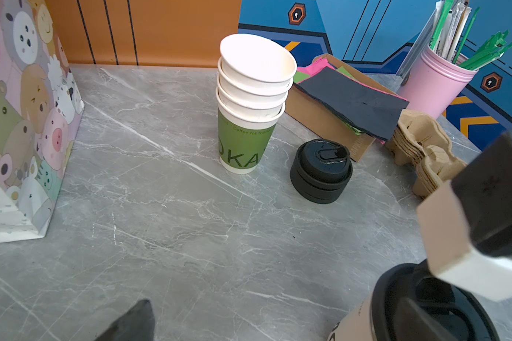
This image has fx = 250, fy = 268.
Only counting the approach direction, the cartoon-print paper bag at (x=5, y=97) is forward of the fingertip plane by 15 cm.
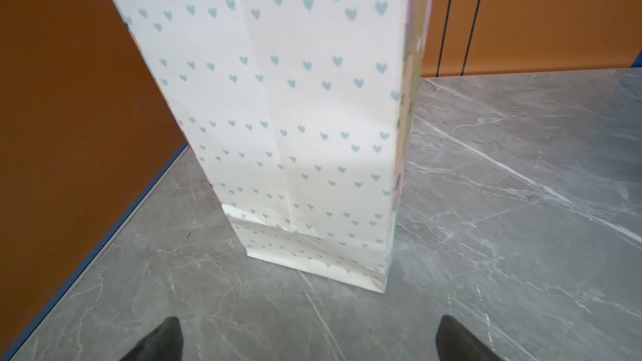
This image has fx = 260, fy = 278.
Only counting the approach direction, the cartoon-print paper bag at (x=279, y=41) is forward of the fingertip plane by 4 cm.
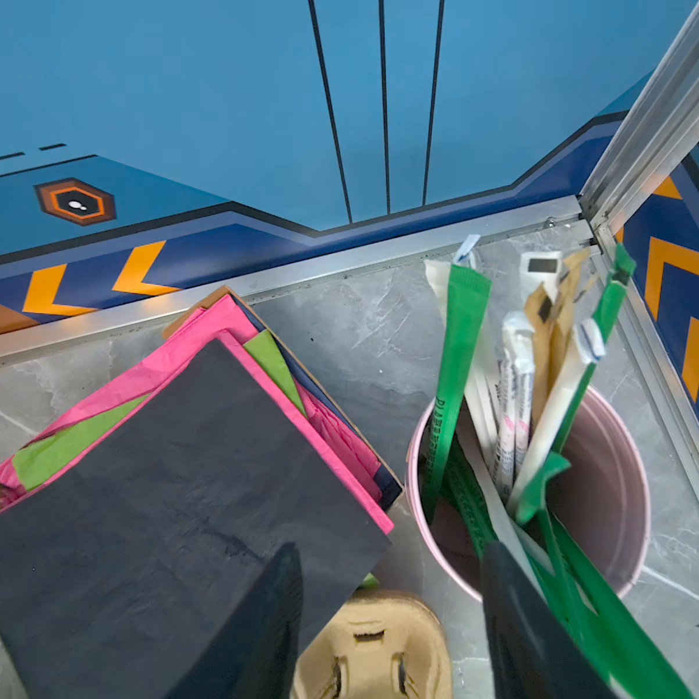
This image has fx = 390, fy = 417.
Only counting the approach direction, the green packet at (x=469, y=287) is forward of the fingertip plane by 6 cm.
